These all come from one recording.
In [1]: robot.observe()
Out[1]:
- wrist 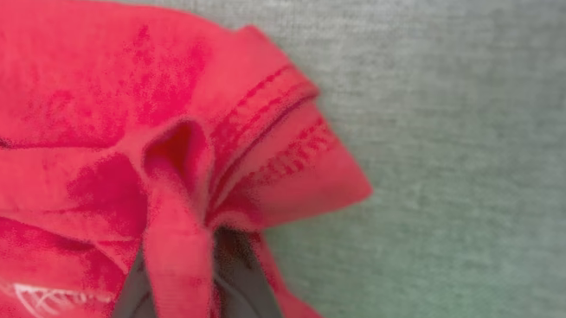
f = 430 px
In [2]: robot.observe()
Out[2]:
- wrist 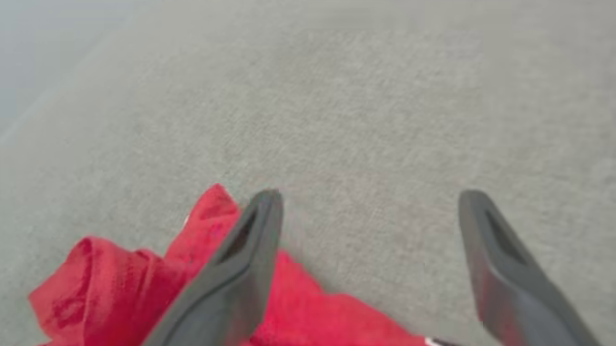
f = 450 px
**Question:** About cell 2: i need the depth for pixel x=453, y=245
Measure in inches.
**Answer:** about 7.4 inches

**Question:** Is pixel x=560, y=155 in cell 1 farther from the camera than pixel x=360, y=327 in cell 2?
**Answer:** no

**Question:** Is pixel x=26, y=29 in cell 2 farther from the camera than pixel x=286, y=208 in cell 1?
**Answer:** yes

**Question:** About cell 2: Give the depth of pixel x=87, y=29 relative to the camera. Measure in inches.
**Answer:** about 35.2 inches

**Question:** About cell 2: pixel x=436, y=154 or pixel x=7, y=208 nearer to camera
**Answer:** pixel x=436, y=154

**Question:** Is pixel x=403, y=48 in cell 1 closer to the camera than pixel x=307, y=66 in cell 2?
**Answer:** yes

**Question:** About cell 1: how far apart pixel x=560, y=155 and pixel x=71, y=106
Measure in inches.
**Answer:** about 4.1 inches

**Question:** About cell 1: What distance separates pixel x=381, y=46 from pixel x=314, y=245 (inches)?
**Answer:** about 1.8 inches

